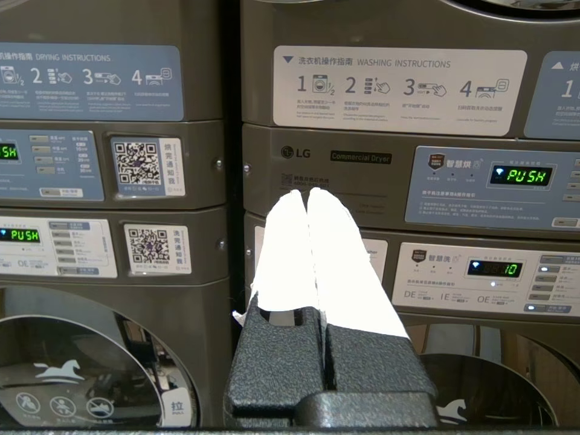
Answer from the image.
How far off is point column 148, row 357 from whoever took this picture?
roughly 70.6 centimeters
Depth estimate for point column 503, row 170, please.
roughly 49.8 centimeters
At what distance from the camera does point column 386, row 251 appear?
roughly 55.7 centimeters
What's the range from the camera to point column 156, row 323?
roughly 66.9 centimeters
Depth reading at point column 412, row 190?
roughly 51.7 centimeters
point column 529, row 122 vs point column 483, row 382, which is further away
point column 483, row 382
